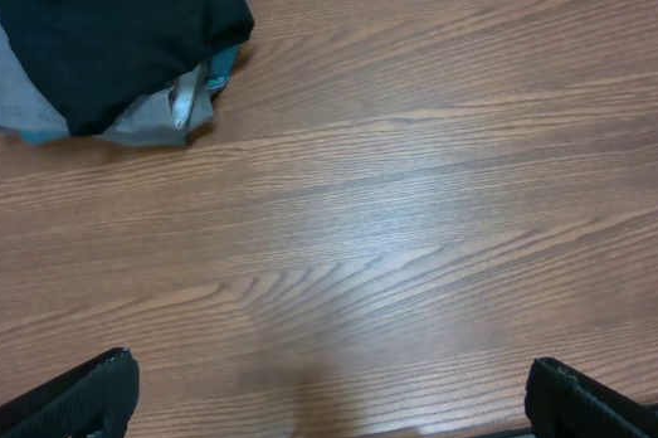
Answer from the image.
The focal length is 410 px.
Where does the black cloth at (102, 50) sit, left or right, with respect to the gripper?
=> left
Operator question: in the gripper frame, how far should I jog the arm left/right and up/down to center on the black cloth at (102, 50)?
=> left 0.214 m and up 0.054 m
